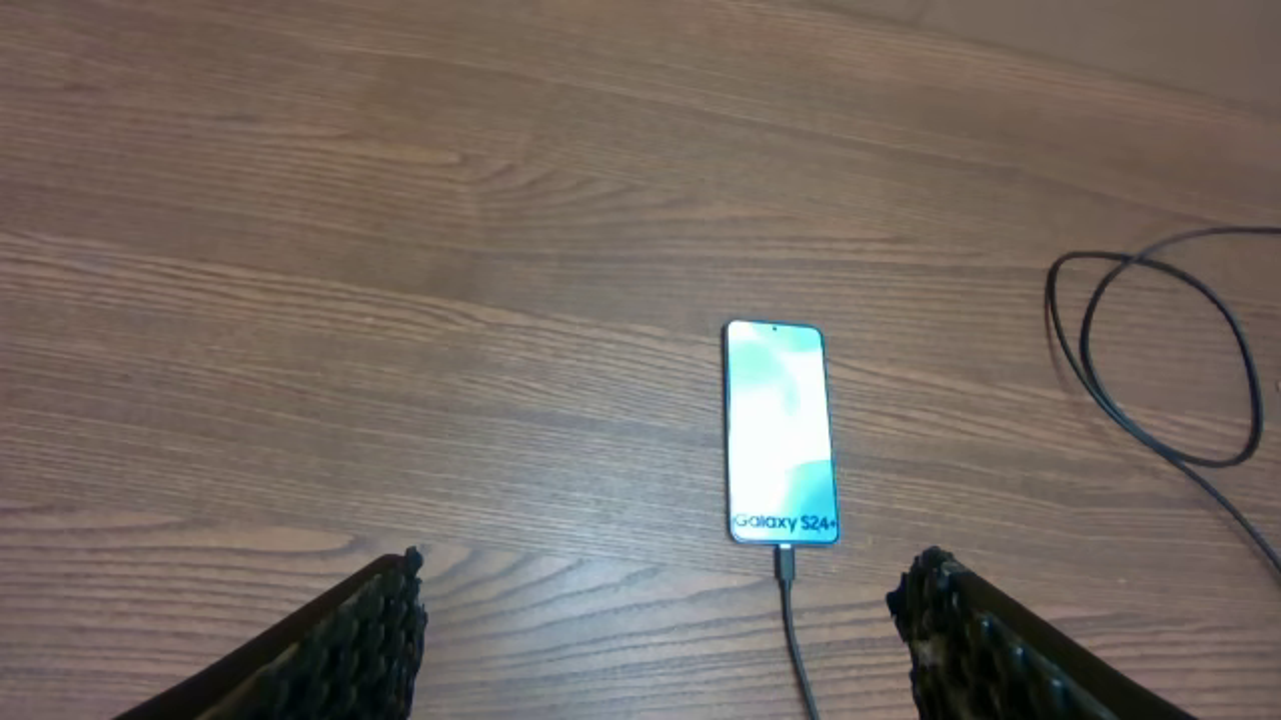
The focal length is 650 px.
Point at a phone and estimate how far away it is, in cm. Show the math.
Position in the image: (781, 469)
Edges: (776, 323), (785, 543)
Size in pixels = √((785 − 776)² + (543 − 323)²) = 220 px
Physical size ≈ 15.8 cm
Depth = focal length × physical size ÷ size in pixels = 650 × 15.8 ÷ 220 = 46.7 cm
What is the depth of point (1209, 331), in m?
0.572
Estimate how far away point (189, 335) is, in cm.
40.7
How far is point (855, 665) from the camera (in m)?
0.414
